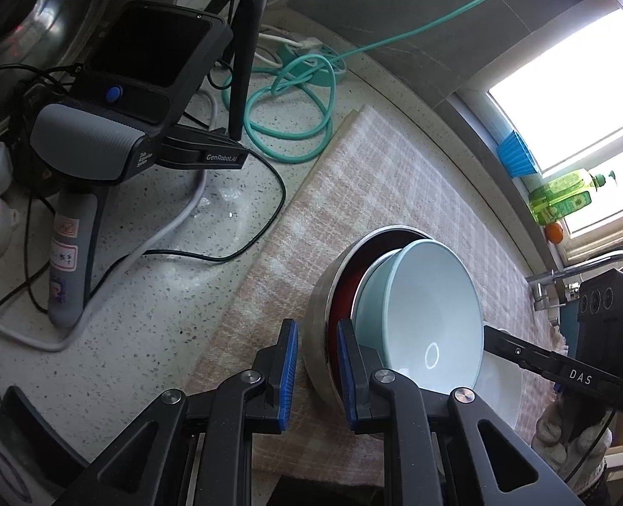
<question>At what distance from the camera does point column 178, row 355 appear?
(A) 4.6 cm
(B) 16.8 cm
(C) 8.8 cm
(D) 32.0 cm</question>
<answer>(B) 16.8 cm</answer>
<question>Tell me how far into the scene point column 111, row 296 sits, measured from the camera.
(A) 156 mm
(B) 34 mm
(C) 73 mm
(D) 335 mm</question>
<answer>(A) 156 mm</answer>
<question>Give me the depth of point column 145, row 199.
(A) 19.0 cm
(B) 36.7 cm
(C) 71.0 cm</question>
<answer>(A) 19.0 cm</answer>
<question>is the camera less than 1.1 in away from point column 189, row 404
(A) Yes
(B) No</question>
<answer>(B) No</answer>
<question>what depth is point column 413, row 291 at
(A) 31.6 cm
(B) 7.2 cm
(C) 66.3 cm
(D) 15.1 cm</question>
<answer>(D) 15.1 cm</answer>
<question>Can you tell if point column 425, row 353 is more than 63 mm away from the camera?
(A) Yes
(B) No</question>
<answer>(A) Yes</answer>
